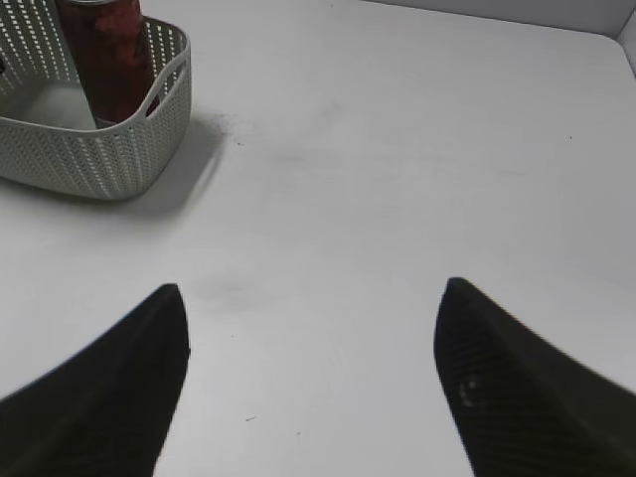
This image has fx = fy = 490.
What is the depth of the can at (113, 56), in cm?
34.9
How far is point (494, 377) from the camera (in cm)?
9.2
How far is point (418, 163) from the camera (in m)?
0.45
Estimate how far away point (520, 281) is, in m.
0.38
